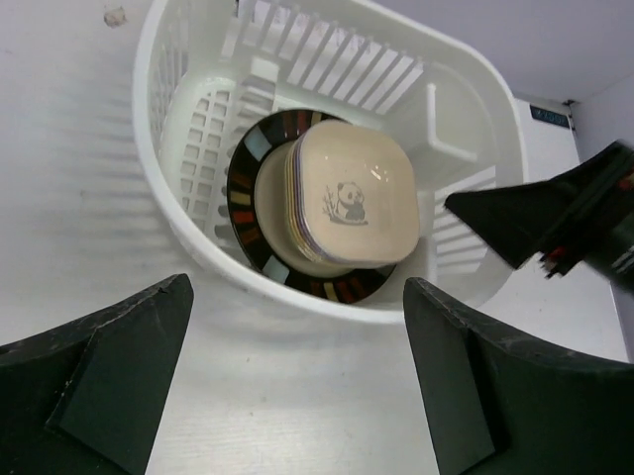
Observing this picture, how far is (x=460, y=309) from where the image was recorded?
0.106 m

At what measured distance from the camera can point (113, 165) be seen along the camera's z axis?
0.418 metres

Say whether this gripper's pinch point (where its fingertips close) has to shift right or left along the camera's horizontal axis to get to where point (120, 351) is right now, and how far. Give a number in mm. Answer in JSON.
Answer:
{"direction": "left", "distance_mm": 42}

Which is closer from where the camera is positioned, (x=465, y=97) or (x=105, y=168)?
(x=105, y=168)

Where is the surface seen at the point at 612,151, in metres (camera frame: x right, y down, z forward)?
(0.189, -0.056, 0.240)

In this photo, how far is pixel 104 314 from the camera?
10.4 cm

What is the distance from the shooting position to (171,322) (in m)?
0.131

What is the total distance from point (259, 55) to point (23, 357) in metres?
0.457

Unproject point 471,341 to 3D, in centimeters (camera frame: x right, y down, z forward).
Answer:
(3.6, 2.3, 8.7)

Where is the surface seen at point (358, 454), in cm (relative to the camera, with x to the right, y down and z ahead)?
(5.5, 24.3, 44.0)

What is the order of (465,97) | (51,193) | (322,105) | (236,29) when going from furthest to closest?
(322,105), (465,97), (236,29), (51,193)

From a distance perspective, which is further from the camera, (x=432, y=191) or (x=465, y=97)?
(x=432, y=191)

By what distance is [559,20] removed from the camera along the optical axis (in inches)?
23.71

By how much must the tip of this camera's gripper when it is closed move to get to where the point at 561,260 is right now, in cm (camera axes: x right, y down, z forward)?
(19.4, -0.2, 13.9)

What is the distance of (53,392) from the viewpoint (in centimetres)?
7.2

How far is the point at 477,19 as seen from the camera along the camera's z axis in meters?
0.596

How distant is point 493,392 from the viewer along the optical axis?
7.6 cm

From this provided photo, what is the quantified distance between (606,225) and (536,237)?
0.047 m

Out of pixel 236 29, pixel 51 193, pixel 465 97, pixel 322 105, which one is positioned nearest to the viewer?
pixel 51 193

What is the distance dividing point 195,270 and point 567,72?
30.13 inches

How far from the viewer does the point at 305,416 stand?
0.429 metres

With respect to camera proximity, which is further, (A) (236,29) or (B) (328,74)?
(B) (328,74)

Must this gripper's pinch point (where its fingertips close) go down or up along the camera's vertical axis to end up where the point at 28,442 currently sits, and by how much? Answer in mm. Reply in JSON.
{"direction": "down", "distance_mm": 19}

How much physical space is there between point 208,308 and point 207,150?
185 millimetres

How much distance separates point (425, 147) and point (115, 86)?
14.58 inches

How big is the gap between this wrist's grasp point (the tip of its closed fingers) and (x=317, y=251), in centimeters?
22.0

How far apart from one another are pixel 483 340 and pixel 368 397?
41.5 cm
